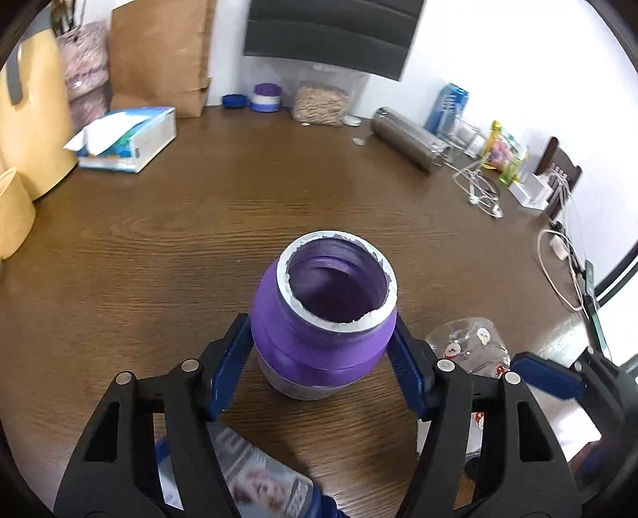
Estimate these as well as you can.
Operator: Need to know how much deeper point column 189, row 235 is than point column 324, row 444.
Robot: 7.7cm
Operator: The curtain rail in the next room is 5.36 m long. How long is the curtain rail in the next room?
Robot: 5.36 m
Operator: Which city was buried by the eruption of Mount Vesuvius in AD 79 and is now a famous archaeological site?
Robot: The Roman city of Pompeii was buried by that eruption.
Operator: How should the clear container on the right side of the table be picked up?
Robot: Grip it gently around its sides so that it doesn't get squashed or slip.
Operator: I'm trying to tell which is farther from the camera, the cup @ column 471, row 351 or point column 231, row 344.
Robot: the cup @ column 471, row 351
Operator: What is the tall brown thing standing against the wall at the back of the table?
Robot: a paper bag
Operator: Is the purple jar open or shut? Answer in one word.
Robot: open
